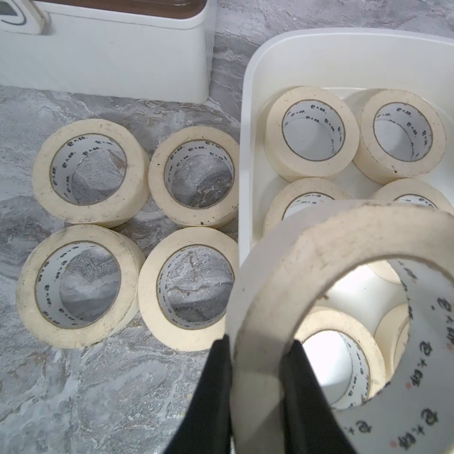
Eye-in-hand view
Input: Determine the physical width of the tape roll at (81, 137).
Output: 12 cm.
Input: What's the camera's distance to the tape roll at (81, 137)?
Output: 29 cm.
Input: From where this photo was taken, how far away is the shallow off-white plastic storage box at (106, 52)?
Output: 26 cm.
Input: Kindly provide the distance between the shallow off-white plastic storage box at (106, 52) and the tape roll at (81, 137).
Output: 9 cm.
